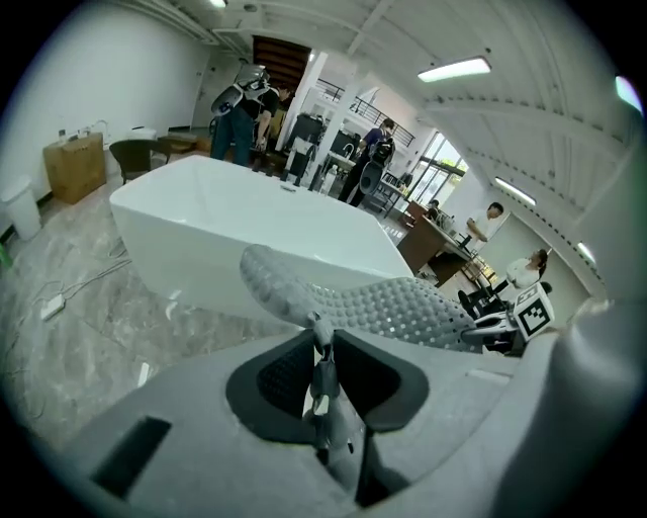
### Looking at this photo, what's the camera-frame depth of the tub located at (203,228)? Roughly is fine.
0.42m

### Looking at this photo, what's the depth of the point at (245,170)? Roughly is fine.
0.88m

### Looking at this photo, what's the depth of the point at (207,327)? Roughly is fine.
0.64m

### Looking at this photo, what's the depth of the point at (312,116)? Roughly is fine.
2.42m

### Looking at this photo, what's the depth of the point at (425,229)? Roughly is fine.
1.48m

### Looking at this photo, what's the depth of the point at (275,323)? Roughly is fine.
0.83m

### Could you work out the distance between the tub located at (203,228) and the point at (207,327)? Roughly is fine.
0.55m

